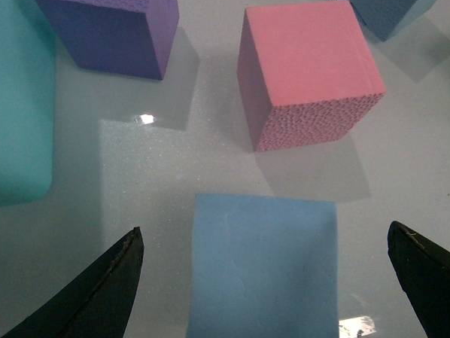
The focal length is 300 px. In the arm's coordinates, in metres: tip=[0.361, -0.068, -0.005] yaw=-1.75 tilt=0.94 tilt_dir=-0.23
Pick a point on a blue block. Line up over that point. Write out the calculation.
Blue block: pixel (263, 266)
Where the gripper would land: (249, 232)
Error right in the image ≈ 0.005 m
Error up in the image ≈ -0.012 m
Image right, in the arm's axes = (cos(yaw), sin(yaw)) = (cos(-1.75), sin(-1.75)) = (-0.178, -0.984)
Image up, in the arm's axes = (-sin(yaw), cos(yaw)) = (0.984, -0.178)
Move = error right × image right + error up × image up = 0.005 × (-0.178, -0.984) + (-0.012) × (0.984, -0.178) = (-0.013, -0.003) m
New position = tip + move = (0.361, -0.068) + (-0.013, -0.003) = (0.348, -0.071) m
Distance to move = √((-0.013)² + (-0.003)²) = 0.013 m
Lined up already (within 0.02 m)? 0.013 < 0.02, so yes
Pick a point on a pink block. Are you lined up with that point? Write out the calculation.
Pink block: pixel (309, 67)
Where the gripper would land: (249, 232)
Error right in the image ≈ 0.029 m
Error up in the image ≈ 0.079 m
Image right, in the arm's axes = (cos(yaw), sin(yaw)) = (cos(-1.75), sin(-1.75)) = (-0.178, -0.984)
Image up, in the arm's axes = (-sin(yaw), cos(yaw)) = (0.984, -0.178)
Move = error right × image right + error up × image up = 0.029 × (-0.178, -0.984) + 0.079 × (0.984, -0.178) = (0.073, -0.043) m
New position = tip + move = (0.361, -0.068) + (0.073, -0.043) = (0.434, -0.111) m
Distance to move = √(0.073² + (-0.043)²) = 0.085 m
Lined up (within 0.02 m)? 0.085 ≥ 0.02, so no
